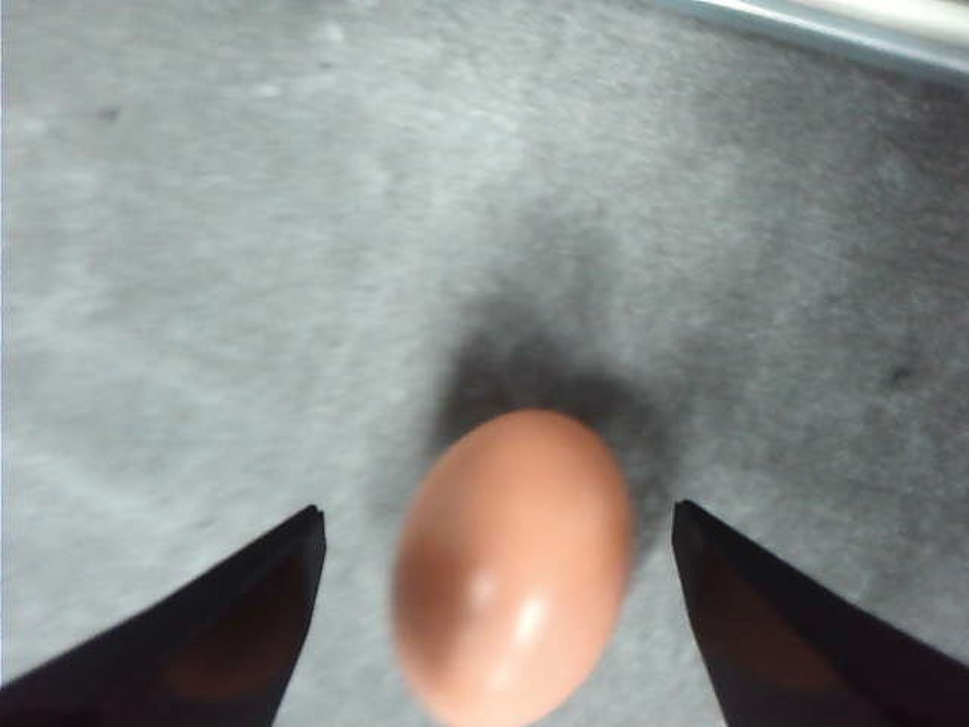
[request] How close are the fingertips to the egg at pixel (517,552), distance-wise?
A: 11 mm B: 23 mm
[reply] A
